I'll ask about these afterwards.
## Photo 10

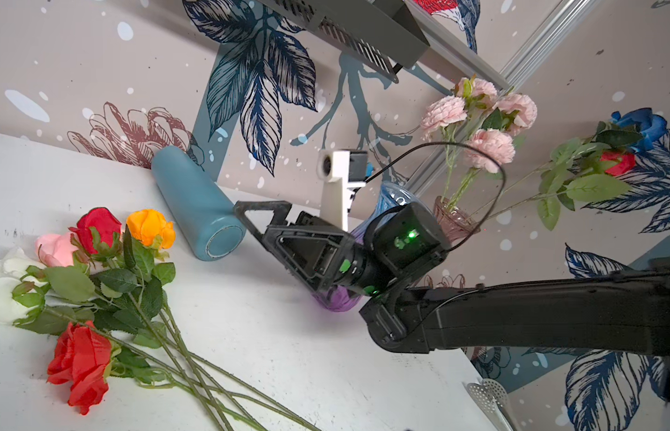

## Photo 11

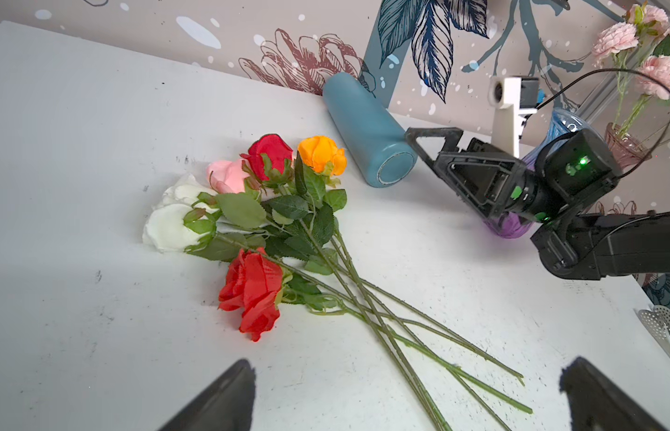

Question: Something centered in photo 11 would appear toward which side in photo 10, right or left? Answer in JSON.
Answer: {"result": "left"}

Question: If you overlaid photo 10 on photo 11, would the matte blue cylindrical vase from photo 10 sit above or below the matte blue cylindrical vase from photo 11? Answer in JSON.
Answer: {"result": "below"}

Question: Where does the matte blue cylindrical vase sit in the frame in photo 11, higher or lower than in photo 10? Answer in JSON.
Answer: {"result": "higher"}

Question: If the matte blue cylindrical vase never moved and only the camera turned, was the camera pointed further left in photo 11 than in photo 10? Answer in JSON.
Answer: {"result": "yes"}

